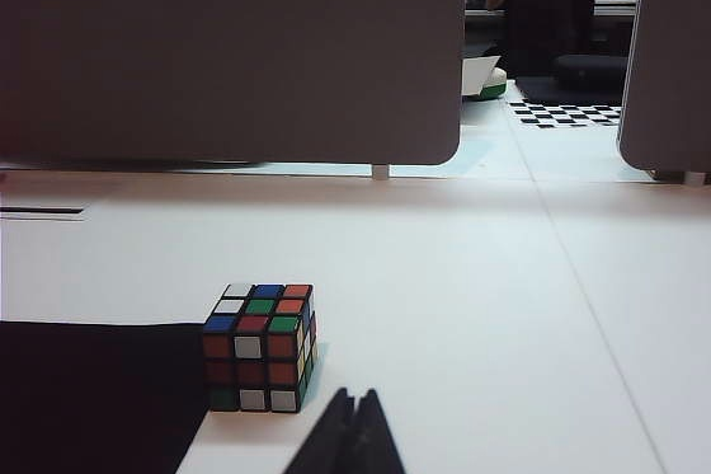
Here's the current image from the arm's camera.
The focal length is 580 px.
right of the claw: the cube at (258, 337)? Answer yes or no. no
How far is the cube at (258, 337) from me, looking through this camera? It's about 336 mm away.
